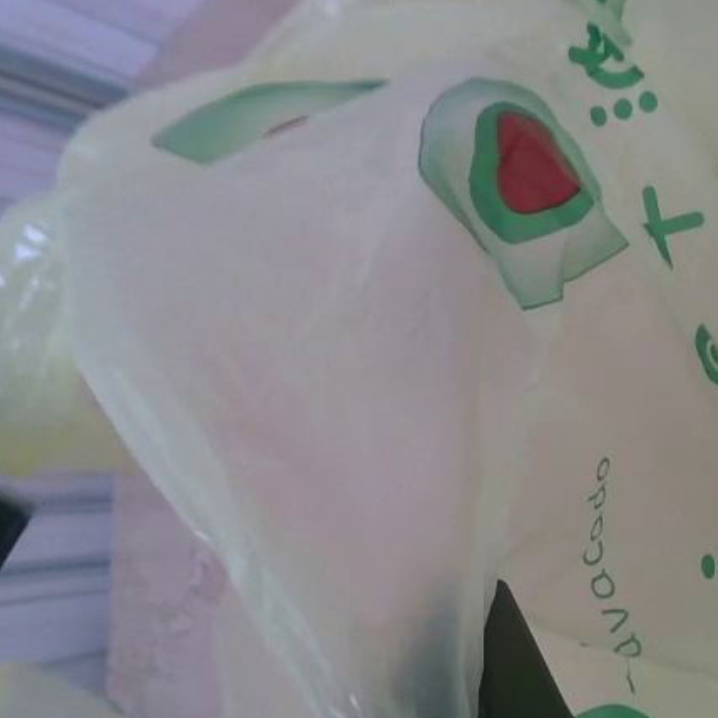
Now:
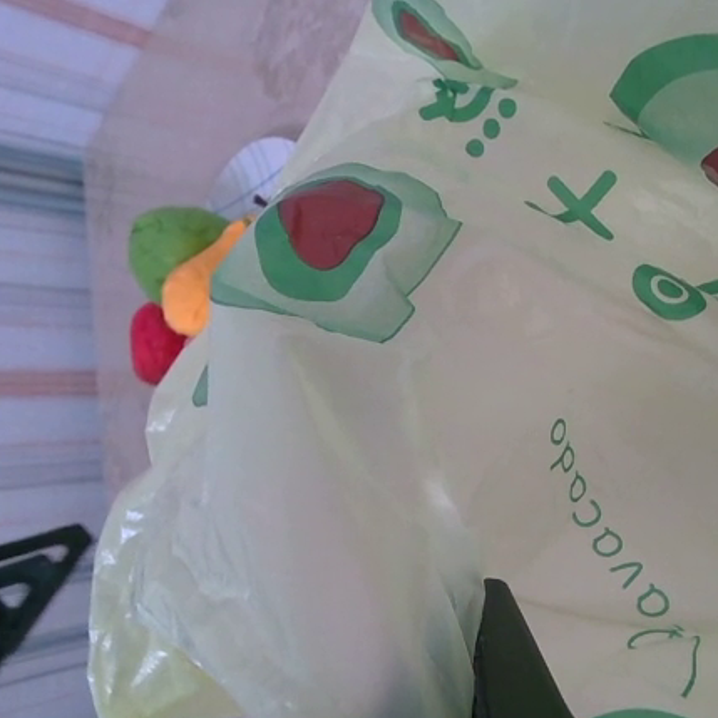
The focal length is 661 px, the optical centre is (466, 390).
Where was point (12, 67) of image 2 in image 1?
out of view
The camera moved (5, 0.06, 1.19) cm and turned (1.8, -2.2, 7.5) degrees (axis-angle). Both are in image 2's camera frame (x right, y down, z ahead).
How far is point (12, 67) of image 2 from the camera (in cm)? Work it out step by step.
In image 1: out of view, so can't triangulate
Estimated depth ~ 63.3 cm
